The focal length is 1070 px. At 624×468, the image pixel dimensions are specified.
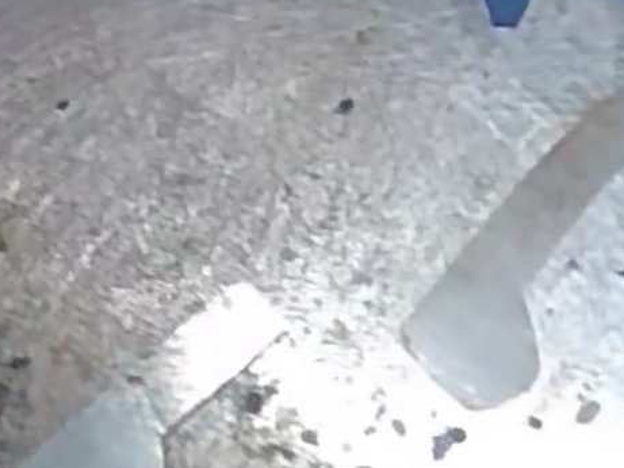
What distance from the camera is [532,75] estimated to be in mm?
591

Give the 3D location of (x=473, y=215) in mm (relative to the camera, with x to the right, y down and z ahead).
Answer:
(83, -9, 555)

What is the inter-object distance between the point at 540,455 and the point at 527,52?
0.734 ft

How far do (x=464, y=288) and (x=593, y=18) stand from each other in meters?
0.181

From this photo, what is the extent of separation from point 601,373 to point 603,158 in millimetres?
119

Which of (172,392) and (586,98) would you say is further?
(586,98)

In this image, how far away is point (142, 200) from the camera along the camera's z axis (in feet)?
1.818

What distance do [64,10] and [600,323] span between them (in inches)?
13.30

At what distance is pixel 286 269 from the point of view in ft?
1.772

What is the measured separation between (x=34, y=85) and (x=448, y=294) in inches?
9.89

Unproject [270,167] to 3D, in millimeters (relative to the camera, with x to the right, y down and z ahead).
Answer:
(-22, -35, 563)

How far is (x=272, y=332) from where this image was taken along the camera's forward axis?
528mm

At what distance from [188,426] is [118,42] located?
0.222m

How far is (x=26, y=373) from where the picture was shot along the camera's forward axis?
1.686 feet

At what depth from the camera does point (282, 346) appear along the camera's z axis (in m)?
0.524

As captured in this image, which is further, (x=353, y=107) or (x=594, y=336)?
(x=353, y=107)

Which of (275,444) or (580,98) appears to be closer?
(275,444)

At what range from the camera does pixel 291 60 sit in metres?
0.596

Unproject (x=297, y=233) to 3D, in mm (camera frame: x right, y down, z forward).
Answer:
(-8, 0, 548)

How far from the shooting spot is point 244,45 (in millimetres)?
597

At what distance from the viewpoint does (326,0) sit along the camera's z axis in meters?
0.611
